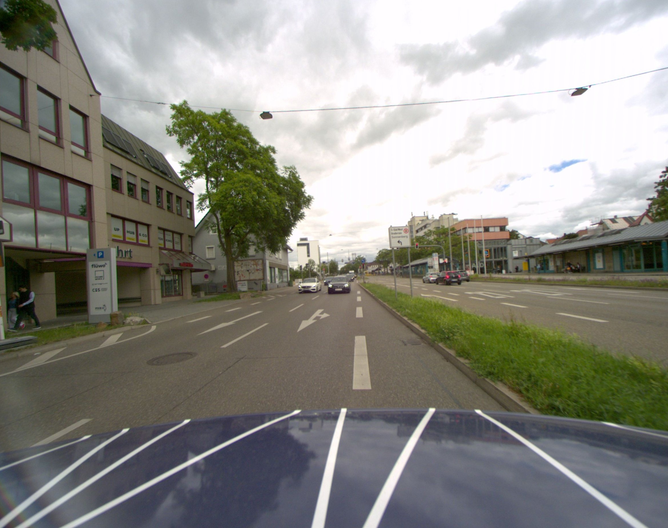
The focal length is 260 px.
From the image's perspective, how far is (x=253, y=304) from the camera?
16.9 metres

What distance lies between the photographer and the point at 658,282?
13.1 m

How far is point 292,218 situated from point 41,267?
49.1 ft

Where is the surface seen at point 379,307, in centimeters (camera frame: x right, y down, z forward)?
(204, 194, 1130)

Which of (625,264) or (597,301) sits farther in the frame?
(625,264)

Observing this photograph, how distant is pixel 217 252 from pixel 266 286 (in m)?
7.64

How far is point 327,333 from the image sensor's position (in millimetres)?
7568

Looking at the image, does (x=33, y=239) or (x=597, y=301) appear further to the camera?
(x=33, y=239)

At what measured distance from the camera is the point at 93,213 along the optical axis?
1281cm

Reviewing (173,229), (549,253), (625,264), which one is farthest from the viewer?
(549,253)

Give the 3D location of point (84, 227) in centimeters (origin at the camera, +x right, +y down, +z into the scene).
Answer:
(-1128, -160, 1243)

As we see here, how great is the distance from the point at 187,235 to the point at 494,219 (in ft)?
257

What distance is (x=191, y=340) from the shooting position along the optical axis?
24.7ft

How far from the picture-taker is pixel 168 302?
72.4 ft

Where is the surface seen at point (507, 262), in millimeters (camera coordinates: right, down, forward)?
(45041, -346, 65783)

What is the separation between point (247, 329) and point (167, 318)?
6206mm

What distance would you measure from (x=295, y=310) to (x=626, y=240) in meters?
31.7

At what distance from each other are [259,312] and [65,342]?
263 inches

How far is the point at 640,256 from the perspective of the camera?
24.1m

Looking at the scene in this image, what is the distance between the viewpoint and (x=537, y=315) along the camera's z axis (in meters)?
7.59

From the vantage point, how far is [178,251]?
938 inches

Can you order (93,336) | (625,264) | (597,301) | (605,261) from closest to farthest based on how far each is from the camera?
(93,336)
(597,301)
(625,264)
(605,261)

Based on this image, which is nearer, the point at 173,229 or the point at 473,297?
the point at 473,297
